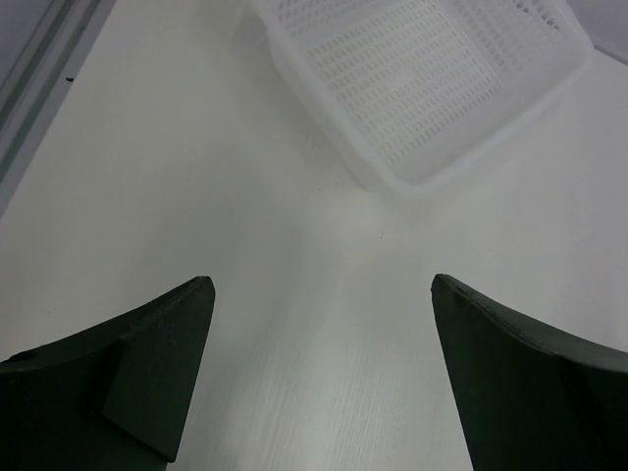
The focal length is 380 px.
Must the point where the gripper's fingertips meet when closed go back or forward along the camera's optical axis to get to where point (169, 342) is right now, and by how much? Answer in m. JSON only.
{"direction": "back", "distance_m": 0.041}

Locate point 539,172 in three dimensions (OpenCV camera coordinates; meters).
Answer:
(0.300, -0.087, 0.518)

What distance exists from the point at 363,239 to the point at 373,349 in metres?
0.117

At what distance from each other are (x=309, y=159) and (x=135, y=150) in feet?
0.583

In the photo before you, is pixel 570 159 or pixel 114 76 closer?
pixel 114 76

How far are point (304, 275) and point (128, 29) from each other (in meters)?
0.321

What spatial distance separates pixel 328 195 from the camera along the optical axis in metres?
0.423

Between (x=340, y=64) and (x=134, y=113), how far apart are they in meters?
0.242

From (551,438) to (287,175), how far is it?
0.368 m

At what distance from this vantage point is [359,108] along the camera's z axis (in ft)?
1.496

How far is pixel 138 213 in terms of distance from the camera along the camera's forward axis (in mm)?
365

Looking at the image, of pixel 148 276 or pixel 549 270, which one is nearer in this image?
pixel 148 276

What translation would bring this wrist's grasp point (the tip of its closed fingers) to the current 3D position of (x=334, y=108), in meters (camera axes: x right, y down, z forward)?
(0.012, -0.130, 0.183)

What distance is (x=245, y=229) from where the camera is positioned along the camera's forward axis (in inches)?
15.34

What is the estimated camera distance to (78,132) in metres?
0.366

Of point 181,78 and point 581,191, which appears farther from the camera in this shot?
point 581,191

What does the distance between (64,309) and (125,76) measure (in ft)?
0.780

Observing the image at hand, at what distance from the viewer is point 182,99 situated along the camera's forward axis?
0.402 m

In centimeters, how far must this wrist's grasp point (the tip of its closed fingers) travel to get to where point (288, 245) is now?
25.1

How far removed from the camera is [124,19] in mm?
404

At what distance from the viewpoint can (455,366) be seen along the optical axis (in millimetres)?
124

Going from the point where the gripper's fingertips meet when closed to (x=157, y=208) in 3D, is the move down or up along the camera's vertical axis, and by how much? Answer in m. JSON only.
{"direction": "up", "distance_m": 0.046}

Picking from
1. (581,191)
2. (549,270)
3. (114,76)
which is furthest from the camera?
(581,191)

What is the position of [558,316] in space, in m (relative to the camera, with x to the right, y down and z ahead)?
(0.299, 0.100, 0.474)

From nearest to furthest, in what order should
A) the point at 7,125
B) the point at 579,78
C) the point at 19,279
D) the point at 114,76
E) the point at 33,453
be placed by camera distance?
the point at 33,453
the point at 19,279
the point at 7,125
the point at 114,76
the point at 579,78

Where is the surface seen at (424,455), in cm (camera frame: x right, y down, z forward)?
(10.8, 22.5, 38.9)

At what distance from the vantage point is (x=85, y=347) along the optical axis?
7.9 cm
